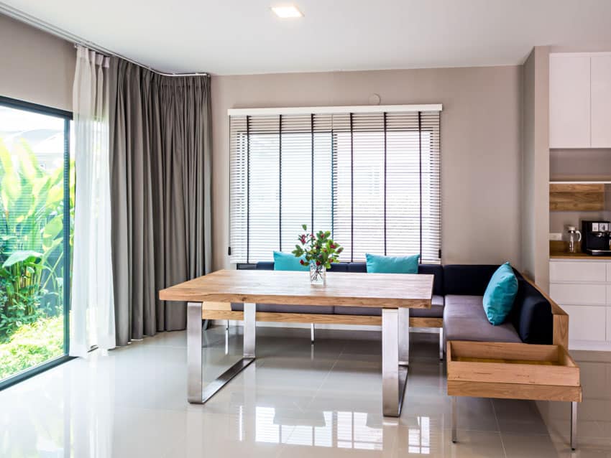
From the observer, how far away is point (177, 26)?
429 centimetres

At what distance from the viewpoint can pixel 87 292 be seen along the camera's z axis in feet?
15.6

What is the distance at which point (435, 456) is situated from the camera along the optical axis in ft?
9.43

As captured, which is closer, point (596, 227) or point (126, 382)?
point (126, 382)

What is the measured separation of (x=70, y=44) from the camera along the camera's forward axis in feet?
15.3

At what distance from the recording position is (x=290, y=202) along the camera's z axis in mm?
5777

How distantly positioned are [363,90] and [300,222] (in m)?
1.50

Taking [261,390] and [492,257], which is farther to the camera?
[492,257]

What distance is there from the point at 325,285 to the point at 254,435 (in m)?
1.12

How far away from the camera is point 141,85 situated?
5.45m

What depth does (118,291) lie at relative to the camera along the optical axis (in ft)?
16.6

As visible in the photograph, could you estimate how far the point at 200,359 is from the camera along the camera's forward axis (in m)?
3.63

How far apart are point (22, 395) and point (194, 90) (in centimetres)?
336

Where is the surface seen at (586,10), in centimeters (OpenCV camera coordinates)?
(200, -156, 395)

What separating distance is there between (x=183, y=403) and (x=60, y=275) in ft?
5.91

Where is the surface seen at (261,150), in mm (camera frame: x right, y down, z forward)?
(-463, -824, 5816)

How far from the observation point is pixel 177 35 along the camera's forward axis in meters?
4.53

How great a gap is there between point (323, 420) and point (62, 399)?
5.80ft

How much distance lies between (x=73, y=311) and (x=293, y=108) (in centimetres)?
283

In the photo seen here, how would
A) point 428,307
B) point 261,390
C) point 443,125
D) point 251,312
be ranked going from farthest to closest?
point 443,125 > point 251,312 > point 261,390 > point 428,307

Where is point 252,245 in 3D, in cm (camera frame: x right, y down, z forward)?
(-56, 18, 585)

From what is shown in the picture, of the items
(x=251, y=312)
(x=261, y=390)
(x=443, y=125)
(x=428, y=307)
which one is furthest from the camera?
(x=443, y=125)

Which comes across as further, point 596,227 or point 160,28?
point 596,227
